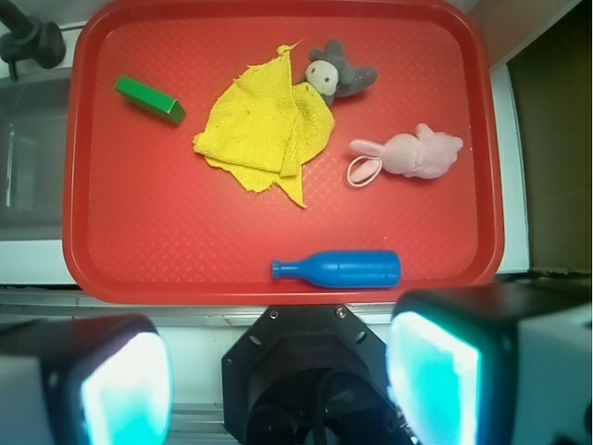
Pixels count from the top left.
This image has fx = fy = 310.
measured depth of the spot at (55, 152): 0.293 m
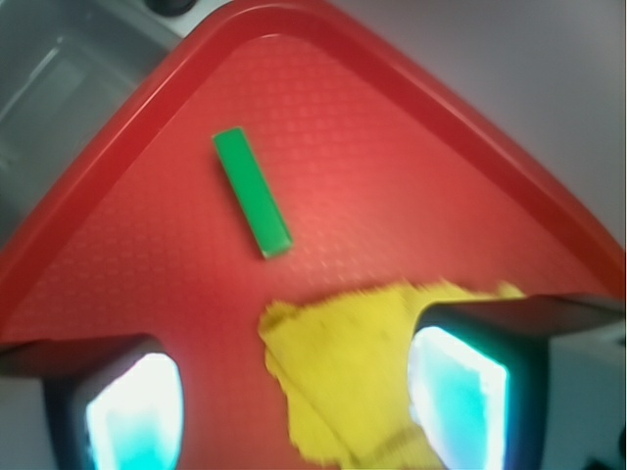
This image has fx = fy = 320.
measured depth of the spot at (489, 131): 0.175 m
